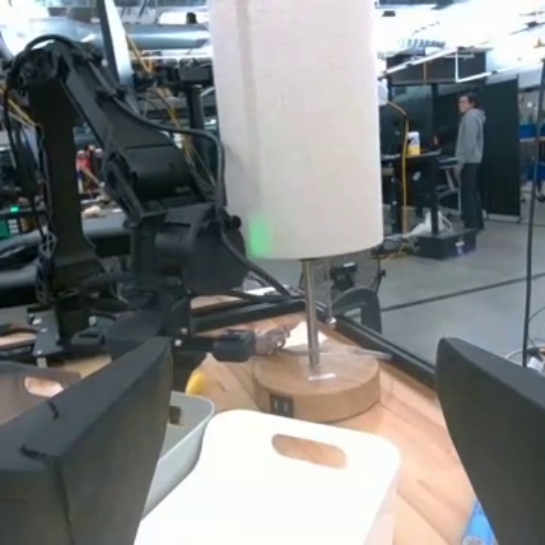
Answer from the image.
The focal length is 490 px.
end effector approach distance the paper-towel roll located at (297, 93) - 0.327 metres
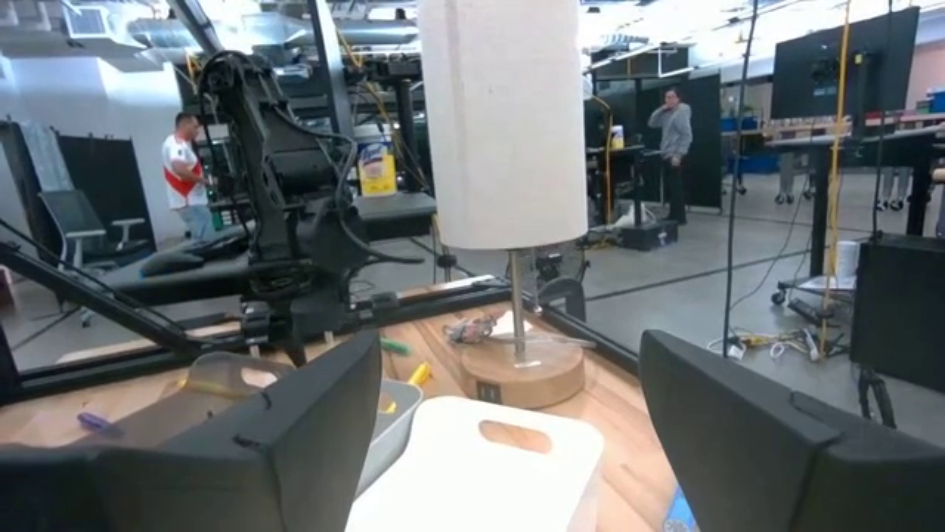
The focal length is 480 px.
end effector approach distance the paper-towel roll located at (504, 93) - 0.327 metres
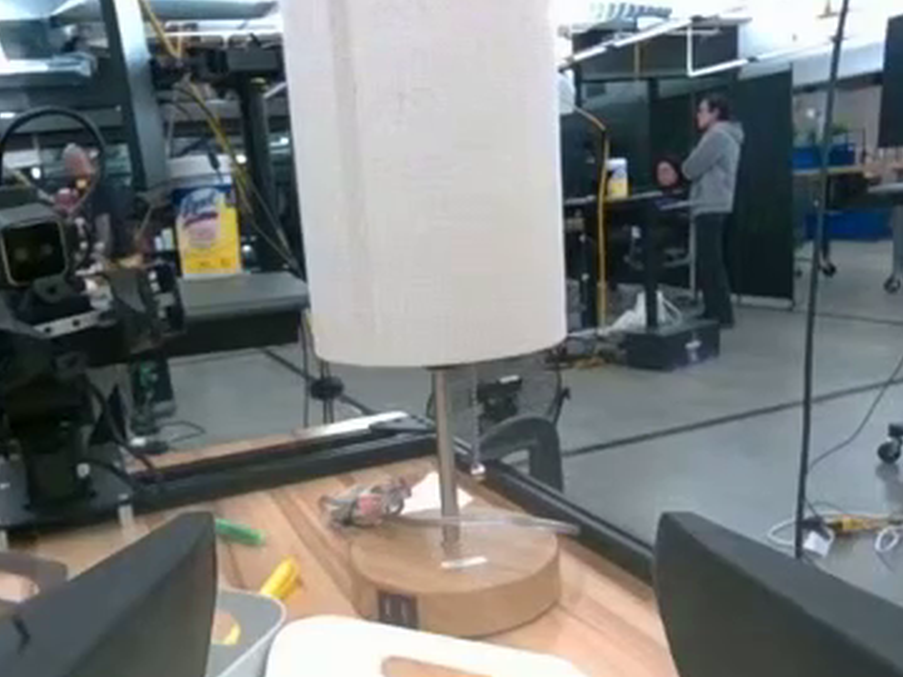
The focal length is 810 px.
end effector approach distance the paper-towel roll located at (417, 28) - 0.330 metres
